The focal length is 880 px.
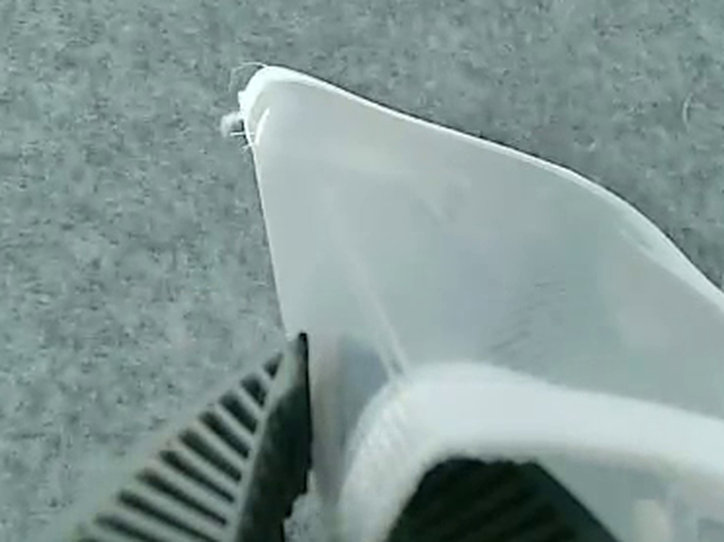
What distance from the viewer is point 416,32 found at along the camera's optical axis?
1.123 ft

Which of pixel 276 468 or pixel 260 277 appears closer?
pixel 276 468

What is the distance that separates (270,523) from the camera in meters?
0.105

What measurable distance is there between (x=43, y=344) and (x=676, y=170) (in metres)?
0.240

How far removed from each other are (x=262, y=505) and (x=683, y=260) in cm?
26.7

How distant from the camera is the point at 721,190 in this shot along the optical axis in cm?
34.3

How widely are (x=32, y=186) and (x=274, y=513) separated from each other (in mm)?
225

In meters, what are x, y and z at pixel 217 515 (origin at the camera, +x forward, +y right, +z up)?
(0.095, -0.015, -0.026)

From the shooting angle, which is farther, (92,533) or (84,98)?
(84,98)

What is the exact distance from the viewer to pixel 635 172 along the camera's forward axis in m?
0.339

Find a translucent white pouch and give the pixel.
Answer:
(545, 283)

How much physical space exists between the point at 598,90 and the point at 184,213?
0.169 meters

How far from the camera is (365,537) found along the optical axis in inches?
4.04

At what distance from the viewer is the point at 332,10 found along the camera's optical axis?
1.113ft

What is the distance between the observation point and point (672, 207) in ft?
1.106

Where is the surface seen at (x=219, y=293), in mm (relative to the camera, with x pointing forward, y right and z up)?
(300, -48, -8)

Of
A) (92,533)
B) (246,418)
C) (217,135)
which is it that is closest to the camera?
(92,533)

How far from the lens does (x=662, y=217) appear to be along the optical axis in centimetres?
33.5
